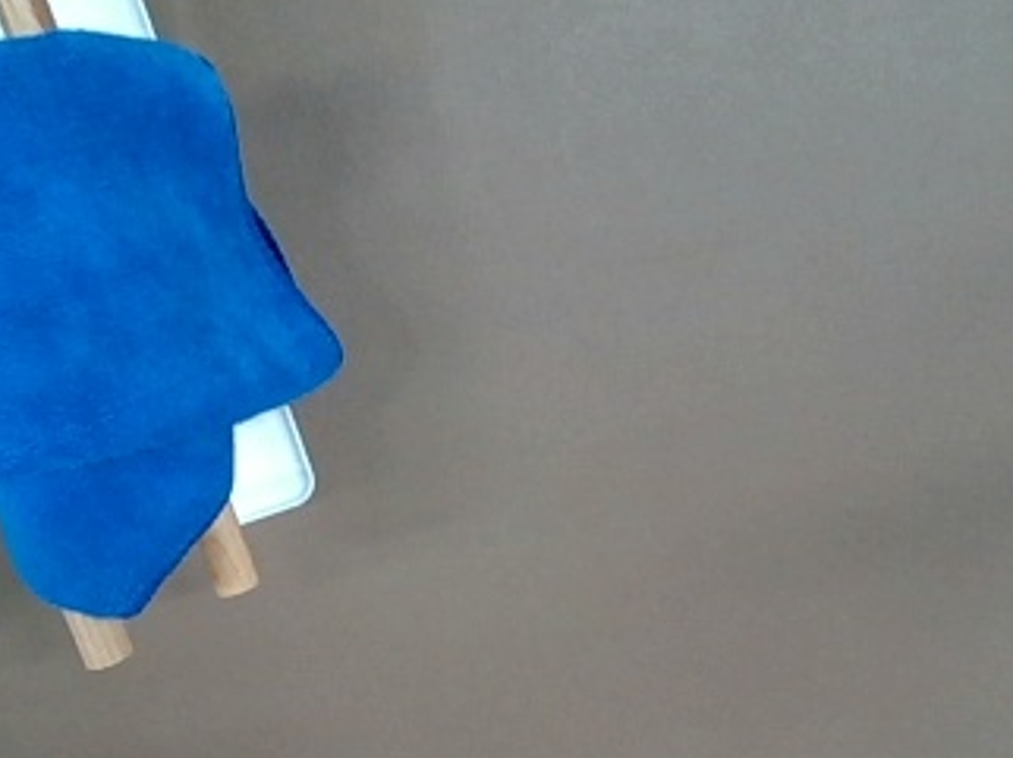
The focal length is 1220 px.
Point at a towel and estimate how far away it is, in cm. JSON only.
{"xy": [39, 294], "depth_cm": 33.1}
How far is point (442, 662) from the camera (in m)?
0.519
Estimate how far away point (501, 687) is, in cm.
52.6
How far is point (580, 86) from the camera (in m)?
0.469
